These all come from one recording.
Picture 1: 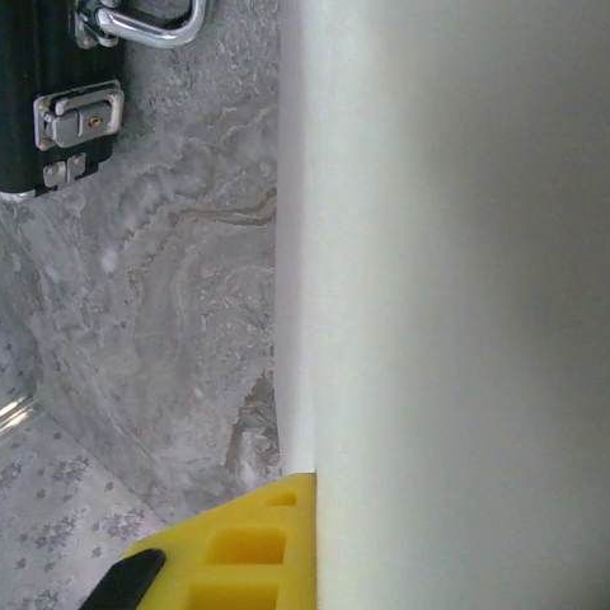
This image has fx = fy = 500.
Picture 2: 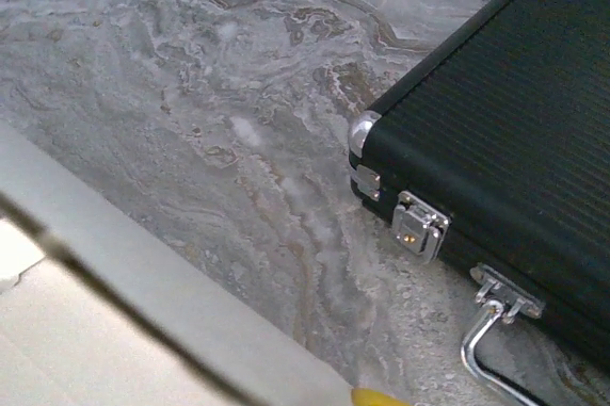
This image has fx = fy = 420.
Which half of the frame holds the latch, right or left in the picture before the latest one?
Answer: Left.
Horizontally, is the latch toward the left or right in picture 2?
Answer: Right.
